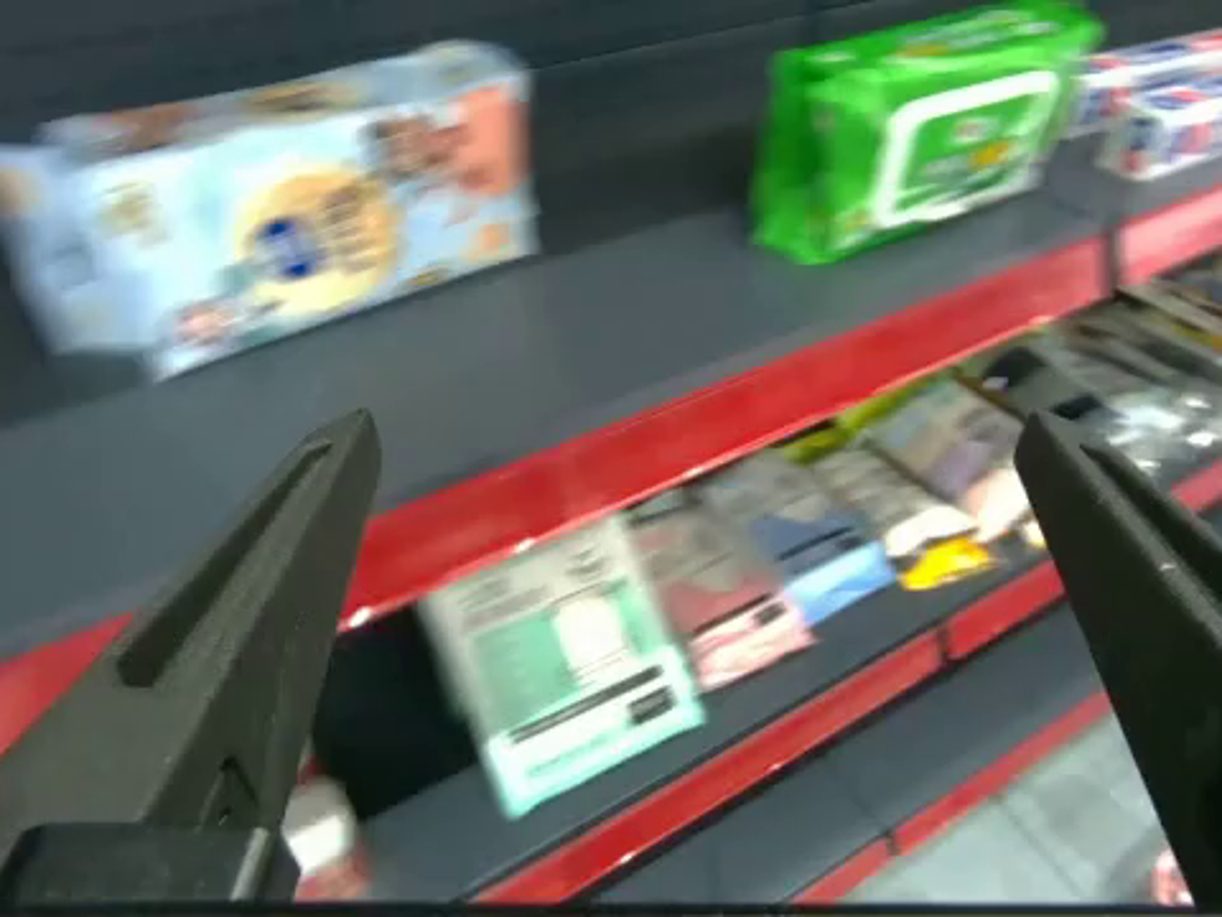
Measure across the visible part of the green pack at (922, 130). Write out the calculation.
True size ~ 18.6 cm
Edges: (757, 167), (1070, 98)
Size in the image = sqrt((1070 - 757)**2 + (167 - 98)**2) = 321 px
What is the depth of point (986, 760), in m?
1.095
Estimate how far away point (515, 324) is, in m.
0.452
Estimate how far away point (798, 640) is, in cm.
76.9
